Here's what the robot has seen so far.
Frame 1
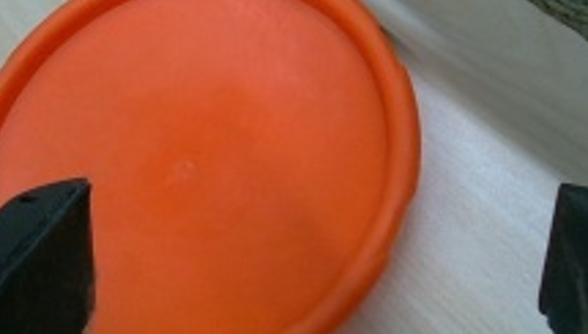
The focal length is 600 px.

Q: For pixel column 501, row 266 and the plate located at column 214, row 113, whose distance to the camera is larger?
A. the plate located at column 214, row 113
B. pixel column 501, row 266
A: A
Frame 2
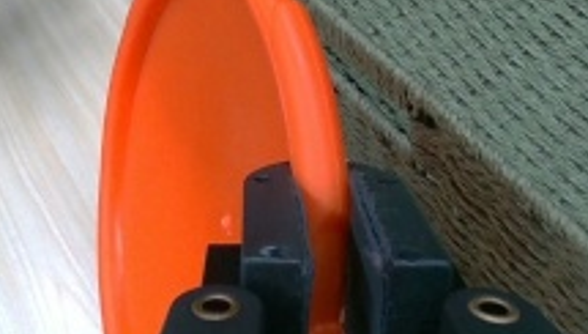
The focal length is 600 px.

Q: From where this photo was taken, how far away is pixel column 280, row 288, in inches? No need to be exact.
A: 3 inches.
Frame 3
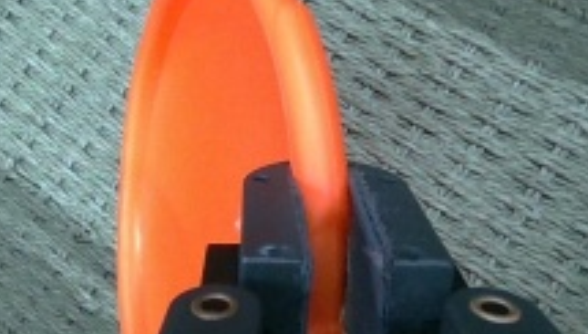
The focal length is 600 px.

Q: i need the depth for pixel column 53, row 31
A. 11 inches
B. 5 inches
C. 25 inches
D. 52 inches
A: A
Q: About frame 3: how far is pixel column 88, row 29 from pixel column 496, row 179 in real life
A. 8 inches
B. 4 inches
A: A
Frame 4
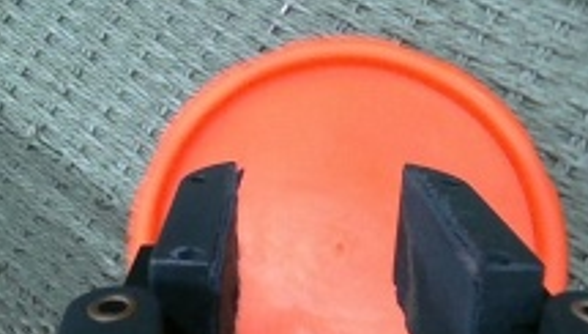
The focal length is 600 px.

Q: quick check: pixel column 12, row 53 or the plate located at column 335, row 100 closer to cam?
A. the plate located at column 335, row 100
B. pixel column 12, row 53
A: A
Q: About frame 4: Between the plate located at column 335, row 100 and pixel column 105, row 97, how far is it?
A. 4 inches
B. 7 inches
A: A
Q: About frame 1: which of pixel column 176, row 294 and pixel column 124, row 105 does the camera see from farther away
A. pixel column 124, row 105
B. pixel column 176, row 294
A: A
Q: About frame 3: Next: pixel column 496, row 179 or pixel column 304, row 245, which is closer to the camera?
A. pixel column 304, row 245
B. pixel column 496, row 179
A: A
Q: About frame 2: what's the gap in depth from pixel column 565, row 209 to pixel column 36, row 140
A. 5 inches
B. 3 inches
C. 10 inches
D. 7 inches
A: B
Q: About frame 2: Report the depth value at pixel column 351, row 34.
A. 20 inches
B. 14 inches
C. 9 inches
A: C
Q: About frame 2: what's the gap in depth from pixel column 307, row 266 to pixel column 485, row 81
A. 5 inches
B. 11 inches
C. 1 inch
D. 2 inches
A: B
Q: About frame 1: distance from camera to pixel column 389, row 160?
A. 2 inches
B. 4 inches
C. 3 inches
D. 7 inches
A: D
